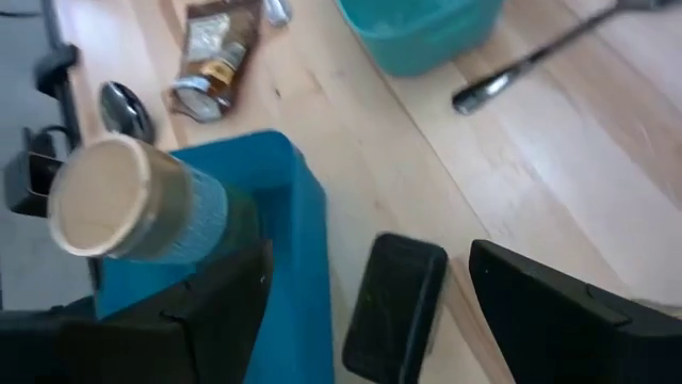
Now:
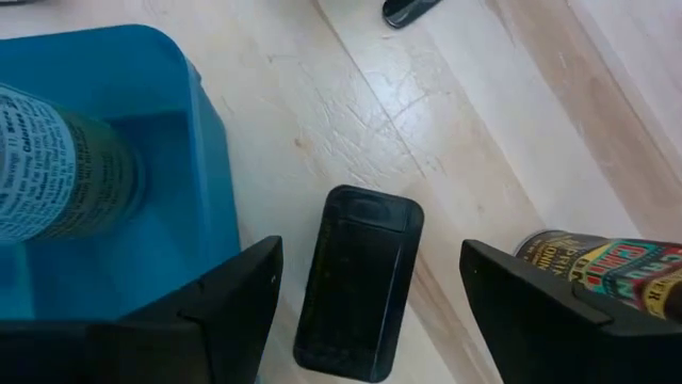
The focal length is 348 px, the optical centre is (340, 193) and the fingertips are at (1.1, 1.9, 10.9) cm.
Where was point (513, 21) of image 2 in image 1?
[582, 100]
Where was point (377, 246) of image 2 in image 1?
[408, 277]
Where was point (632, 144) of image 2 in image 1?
out of view
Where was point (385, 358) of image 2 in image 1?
[413, 372]
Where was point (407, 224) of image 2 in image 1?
[429, 262]
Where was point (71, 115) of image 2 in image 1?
[229, 186]
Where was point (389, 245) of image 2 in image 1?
[413, 276]
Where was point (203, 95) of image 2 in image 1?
[305, 170]
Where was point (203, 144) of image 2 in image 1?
[300, 204]
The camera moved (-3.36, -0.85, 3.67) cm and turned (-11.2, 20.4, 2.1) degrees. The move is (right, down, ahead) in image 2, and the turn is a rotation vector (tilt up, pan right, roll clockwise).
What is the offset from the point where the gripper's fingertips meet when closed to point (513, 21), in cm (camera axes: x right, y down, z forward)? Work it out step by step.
In image 1: (582, 100)
Lens distortion: small
Without the rotation = (582, 100) rotated by (11.2, -20.4, -2.1) degrees = (435, 37)
Parallax in x = 435 - 513 = -78 px
Pixels from centre = 435 - 340 = 95 px
Depth = (focal length * move right - pixels from centre * move ahead) / parallax = (348 * (-3.36) - 95 * 3.67) / (-78) = (-1169.28 - 348.65) / (-78) = -1517.93 / (-78) = 19.5 cm
Right of the camera ≈ 9.8 cm
Down from the camera ≈ -9.8 cm
From the fingertips = (right, down, depth) - fingertips = (9.8, -9.8, 19.5) - (1.1, 1.9, 10.9) = (8.7, -11.7, 8.6) cm
Between the fingers? no
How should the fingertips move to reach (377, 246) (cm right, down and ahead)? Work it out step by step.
In image 1: (408, 277)
Lens distortion: small
Without the rotation = (408, 277) rotated by (11.2, -20.4, -2.1) degrees = (284, 206)
Parallax in x = 284 - 377 = -93 px
Pixels from centre = 284 - 340 = -56 px
Depth = (focal length * move right - pixels from centre * move ahead) / parallax = (348 * (-3.36) - (-56) * 3.67) / (-93) = (-1169.28 - (-205.52)) / (-93) = -963.76 / (-93) = 10.4 cm
Right of the camera = (x - centre x) * depth / focal length = (377 - 340) * 10.4 / 348 = 1.1 cm
Down from the camera = (y - centre y) * depth / focal length = (246 - 193) * 10.4 / 348 = 1.6 cm
From the fingertips = (right, down, depth) - fingertips = (1.1, 1.6, 10.4) - (1.1, 1.9, 10.9) = (0.0, -0.3, -0.5) cm
Between the fingers? yes
